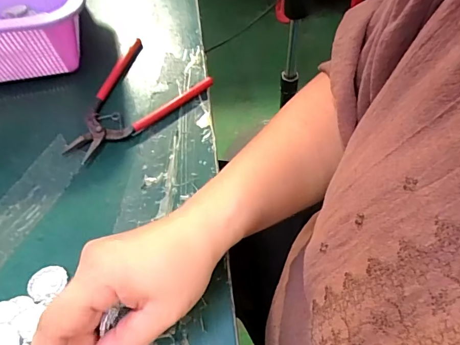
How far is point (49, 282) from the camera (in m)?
0.28
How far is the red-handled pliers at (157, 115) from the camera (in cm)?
37.7
